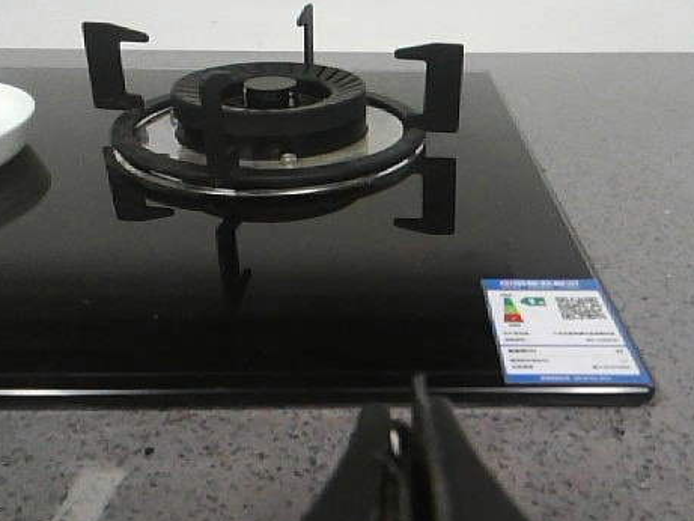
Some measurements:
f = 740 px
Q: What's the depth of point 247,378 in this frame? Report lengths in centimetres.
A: It's about 24.0 centimetres away.
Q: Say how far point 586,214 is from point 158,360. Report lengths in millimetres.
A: Straight line: 220 millimetres.
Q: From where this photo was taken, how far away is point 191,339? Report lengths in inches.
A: I'd estimate 10.2 inches.
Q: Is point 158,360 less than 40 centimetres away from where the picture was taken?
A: Yes.
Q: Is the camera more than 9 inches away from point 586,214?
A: Yes.
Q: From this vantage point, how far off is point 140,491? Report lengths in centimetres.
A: Its depth is about 20.5 centimetres.
